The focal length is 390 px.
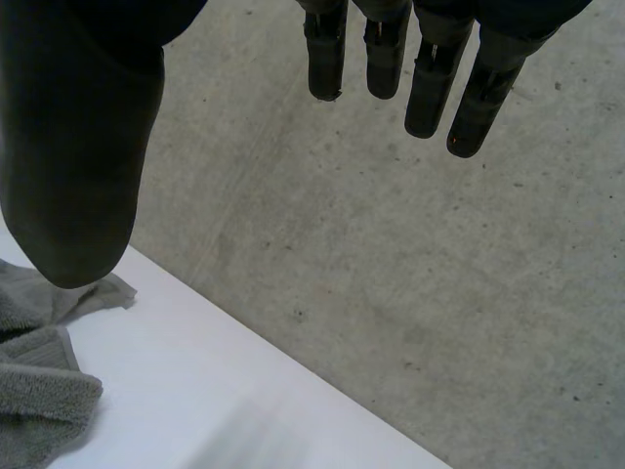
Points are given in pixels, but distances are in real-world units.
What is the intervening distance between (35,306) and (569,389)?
0.76m

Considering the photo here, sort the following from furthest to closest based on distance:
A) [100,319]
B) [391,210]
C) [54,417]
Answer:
[391,210], [100,319], [54,417]

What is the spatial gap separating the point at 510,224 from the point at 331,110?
33.7 centimetres

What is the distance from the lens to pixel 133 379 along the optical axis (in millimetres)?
447

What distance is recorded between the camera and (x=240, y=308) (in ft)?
2.33

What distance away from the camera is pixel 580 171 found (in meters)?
0.56

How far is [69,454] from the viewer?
0.34 meters

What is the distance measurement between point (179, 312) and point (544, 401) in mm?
597

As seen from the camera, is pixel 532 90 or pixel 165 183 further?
pixel 165 183

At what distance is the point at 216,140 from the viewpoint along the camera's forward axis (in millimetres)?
700

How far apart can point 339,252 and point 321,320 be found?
0.12 meters

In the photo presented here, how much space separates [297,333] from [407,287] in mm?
211

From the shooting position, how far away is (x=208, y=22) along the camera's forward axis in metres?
0.69

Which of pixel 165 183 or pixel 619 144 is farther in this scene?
pixel 165 183

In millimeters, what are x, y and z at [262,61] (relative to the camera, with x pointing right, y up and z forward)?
(-82, 297, 669)

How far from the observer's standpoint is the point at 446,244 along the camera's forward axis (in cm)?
61.5

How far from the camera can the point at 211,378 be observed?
522 mm

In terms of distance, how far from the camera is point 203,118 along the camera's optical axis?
2.307 feet

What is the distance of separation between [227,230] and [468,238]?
414mm

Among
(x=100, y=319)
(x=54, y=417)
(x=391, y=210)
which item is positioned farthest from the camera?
(x=391, y=210)

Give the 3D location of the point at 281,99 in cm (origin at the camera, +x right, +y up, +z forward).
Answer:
(-4.7, 22.9, 66.5)

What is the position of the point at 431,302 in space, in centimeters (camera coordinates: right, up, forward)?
(19.9, -11.6, 62.7)
